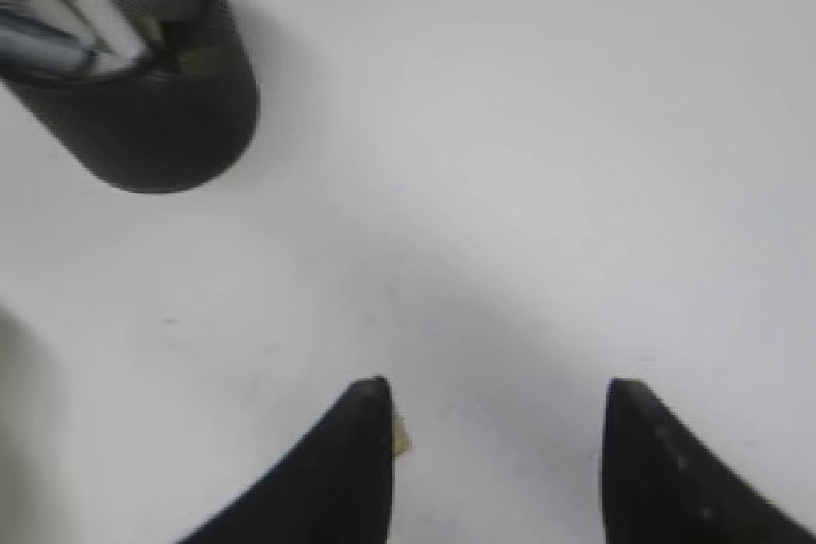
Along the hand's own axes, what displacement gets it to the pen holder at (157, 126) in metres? 0.115 metres left, 0.014 metres up and 0.161 metres forward to reach the pen holder at (157, 126).
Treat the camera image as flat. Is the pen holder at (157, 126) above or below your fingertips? The pen holder at (157, 126) appears above the fingertips in the camera image.
